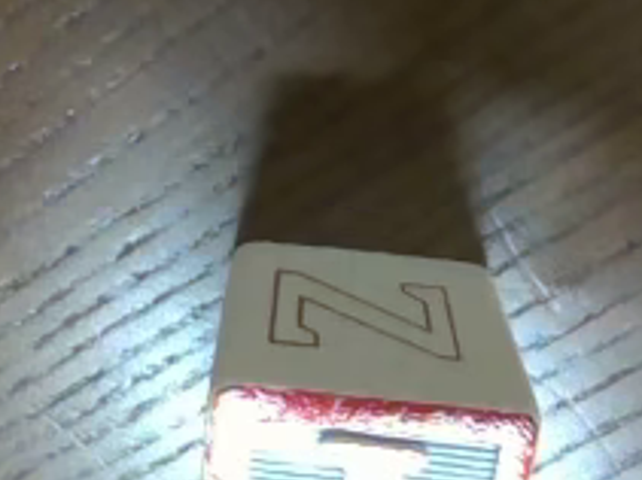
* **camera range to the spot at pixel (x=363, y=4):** 11 cm
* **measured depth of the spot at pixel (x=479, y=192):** 11 cm
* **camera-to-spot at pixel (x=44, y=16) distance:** 11 cm
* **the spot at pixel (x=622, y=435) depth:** 13 cm
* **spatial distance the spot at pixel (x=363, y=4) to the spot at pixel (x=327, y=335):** 4 cm
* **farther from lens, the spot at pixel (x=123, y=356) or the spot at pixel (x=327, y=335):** the spot at pixel (x=123, y=356)
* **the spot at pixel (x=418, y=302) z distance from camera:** 11 cm
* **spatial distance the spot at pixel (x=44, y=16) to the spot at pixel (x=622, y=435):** 9 cm
